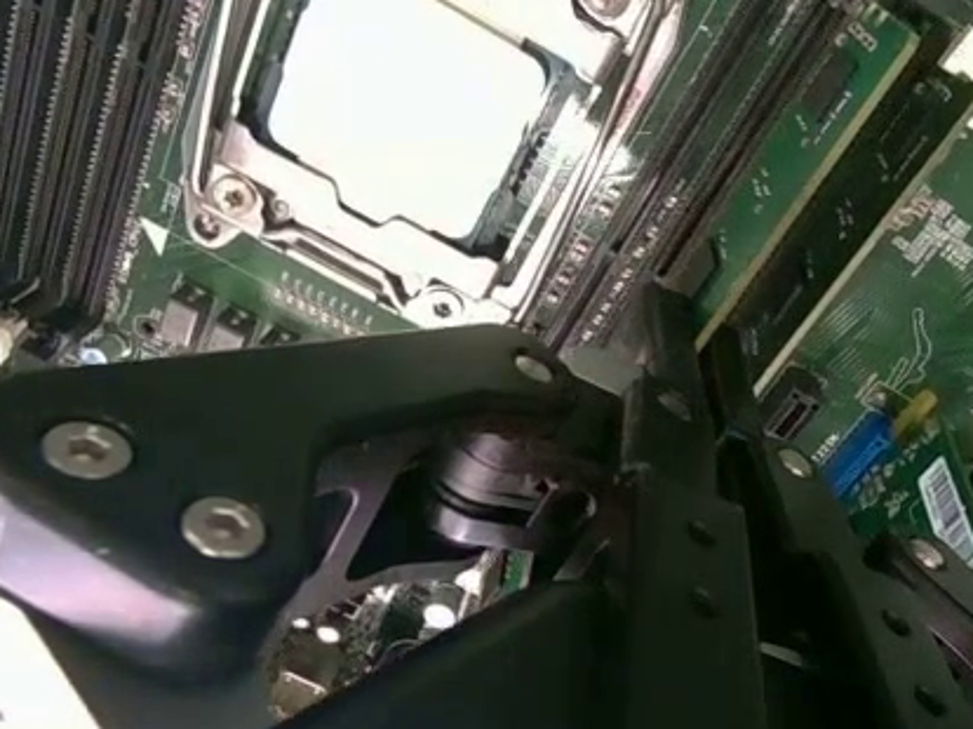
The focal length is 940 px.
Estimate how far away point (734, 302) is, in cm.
15.4
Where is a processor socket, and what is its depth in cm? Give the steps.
Pixel: (433, 71)
Edges: (219, 27), (626, 134)
Apparent span = √((626 - 219)² + (134 - 27)²) = 421 px
Real span ≈ 7.7 cm
Distance from the camera = focal length × real span / apparent span = 940 × 7.7 / 421 = 17.2 cm
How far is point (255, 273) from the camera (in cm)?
19.8
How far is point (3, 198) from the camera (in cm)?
19.3
